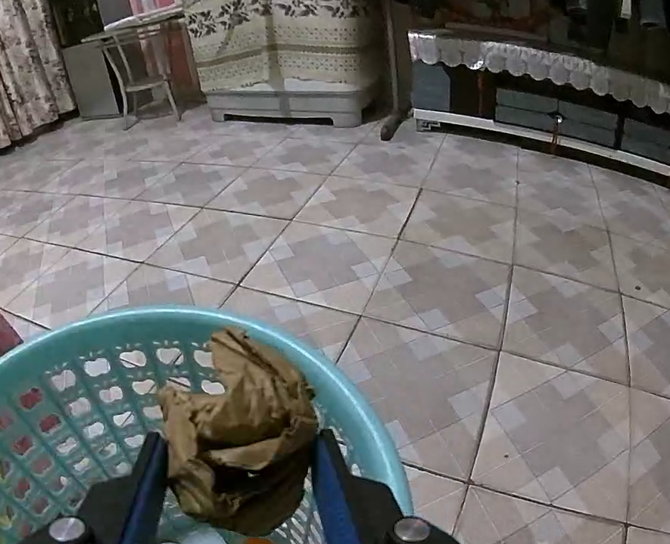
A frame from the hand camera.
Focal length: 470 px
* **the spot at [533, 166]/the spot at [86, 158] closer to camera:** spot at [533, 166]
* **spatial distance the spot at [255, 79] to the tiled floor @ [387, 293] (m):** 1.29
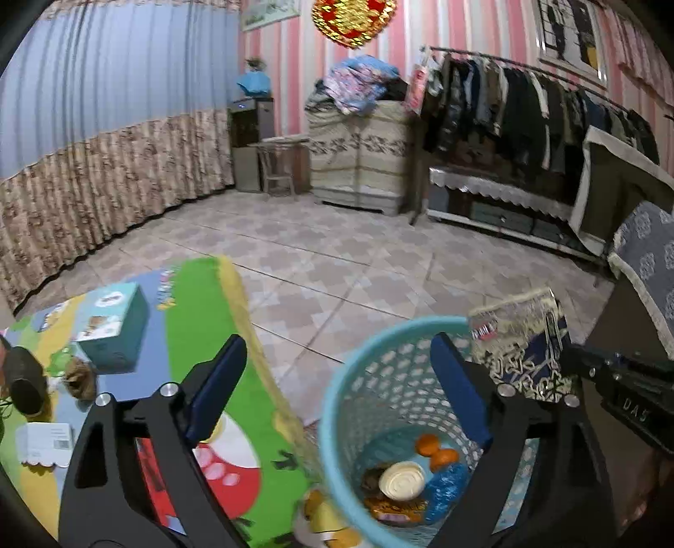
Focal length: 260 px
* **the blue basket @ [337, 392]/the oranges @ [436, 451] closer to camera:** blue basket
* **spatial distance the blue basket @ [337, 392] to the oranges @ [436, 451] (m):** 0.28
